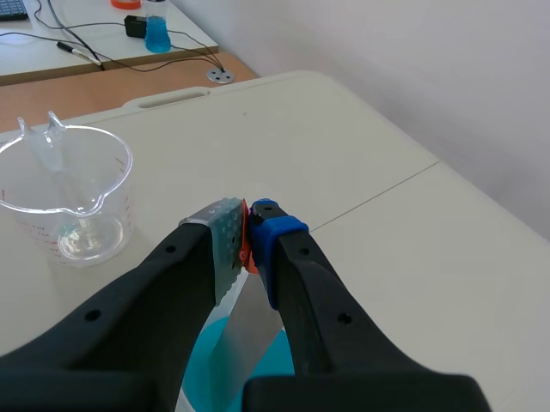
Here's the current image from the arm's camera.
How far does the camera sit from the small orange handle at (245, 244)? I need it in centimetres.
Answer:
About 13 cm.
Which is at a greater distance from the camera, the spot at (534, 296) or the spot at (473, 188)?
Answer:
The spot at (473, 188).
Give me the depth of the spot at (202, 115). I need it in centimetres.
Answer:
About 44 cm.
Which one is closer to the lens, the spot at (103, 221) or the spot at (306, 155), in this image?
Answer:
The spot at (103, 221).
